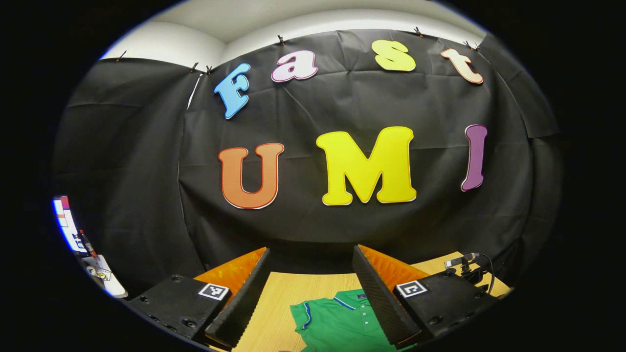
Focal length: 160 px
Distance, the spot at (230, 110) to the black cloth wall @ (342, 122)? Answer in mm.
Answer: 553 millimetres
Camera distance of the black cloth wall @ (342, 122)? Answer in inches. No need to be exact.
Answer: 20 inches
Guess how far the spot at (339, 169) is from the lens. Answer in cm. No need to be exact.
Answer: 52 centimetres
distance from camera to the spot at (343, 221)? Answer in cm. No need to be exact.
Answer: 53 centimetres
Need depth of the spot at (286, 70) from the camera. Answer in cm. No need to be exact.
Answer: 56 centimetres
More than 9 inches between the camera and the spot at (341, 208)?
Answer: yes
